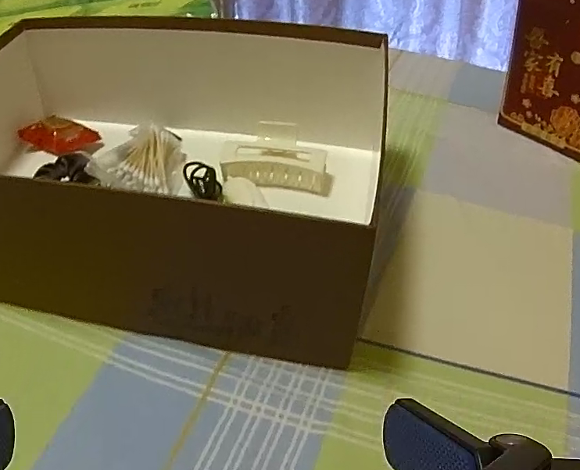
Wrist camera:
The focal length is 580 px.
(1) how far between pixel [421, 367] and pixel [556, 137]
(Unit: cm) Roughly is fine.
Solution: 32 centimeters
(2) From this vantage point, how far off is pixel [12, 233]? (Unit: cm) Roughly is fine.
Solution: 33 centimeters
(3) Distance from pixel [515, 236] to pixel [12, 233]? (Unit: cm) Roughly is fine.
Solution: 38 centimeters
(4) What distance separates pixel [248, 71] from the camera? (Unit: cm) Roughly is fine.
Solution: 50 centimeters
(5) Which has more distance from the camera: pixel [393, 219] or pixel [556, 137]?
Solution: pixel [556, 137]
